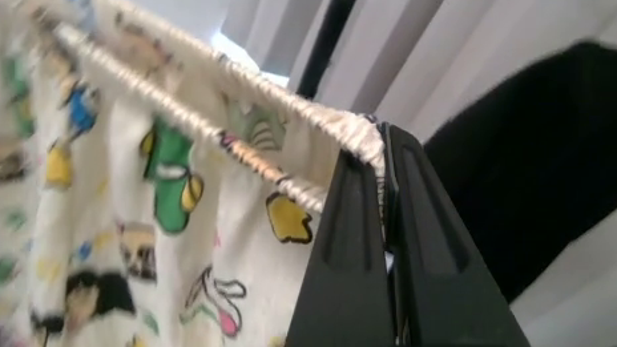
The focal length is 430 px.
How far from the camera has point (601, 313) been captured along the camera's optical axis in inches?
34.34

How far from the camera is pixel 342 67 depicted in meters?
1.389

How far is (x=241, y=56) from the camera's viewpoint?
5.548 ft

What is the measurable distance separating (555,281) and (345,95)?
818mm

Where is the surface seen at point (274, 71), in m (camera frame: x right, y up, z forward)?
(-0.129, 0.391, 1.632)

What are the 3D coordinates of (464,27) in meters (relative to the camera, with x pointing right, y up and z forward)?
(0.377, 0.354, 0.994)

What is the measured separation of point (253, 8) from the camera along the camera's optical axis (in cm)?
163.3

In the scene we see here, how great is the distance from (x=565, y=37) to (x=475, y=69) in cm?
21.8

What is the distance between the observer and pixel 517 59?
0.898 metres

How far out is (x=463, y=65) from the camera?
101.4 cm

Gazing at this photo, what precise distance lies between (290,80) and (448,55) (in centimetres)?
68.4

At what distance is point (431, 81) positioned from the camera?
1.109 metres

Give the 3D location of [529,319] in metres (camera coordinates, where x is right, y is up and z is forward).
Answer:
(0.532, -0.353, 1.010)

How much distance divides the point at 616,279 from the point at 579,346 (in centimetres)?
19.0

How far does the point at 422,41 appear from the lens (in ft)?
3.661

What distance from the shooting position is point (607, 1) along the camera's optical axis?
0.737 meters
